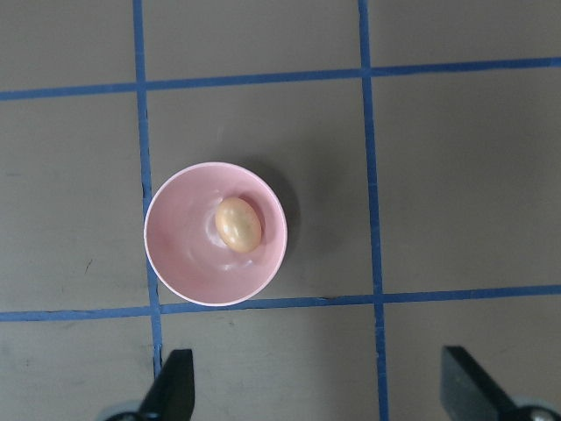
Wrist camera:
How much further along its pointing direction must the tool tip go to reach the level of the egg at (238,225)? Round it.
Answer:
24 cm
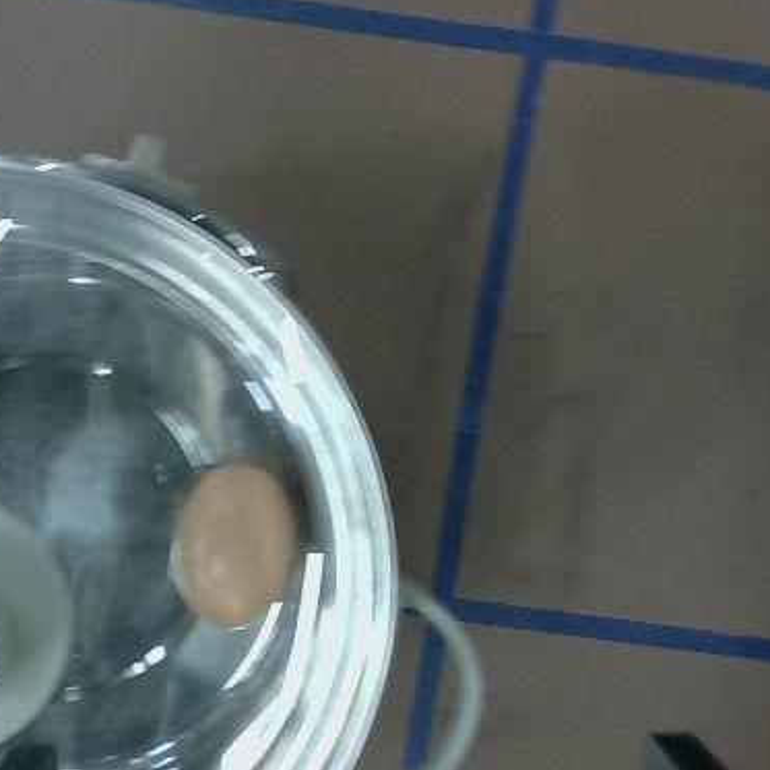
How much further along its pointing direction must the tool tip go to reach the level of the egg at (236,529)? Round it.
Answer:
14 cm
